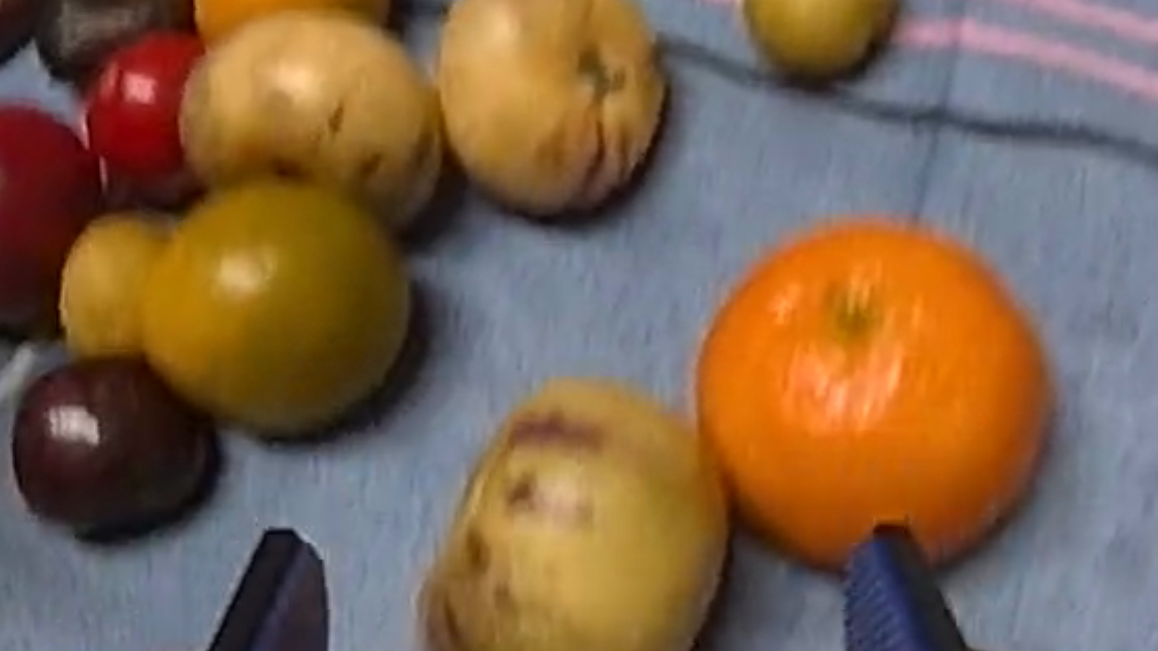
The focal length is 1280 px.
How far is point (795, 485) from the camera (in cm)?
15.3
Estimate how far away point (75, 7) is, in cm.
25.8
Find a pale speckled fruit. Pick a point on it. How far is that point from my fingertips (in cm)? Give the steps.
Where the fingertips would meet: pixel (601, 590), depth ≈ 12.9 cm
Pale speckled fruit: pixel (574, 554), depth ≈ 13.9 cm
Forward = object depth - fingertip depth = 13.9 - 12.9 = 1.0 cm
Right of the fingertips ≈ -0.3 cm
Down from the fingertips ≈ -0.1 cm
Distance = √(forward² + right² + down²) = √(1.0² + (-0.3)² + (-0.1)²) = 1.0 cm
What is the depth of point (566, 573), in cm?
13.9
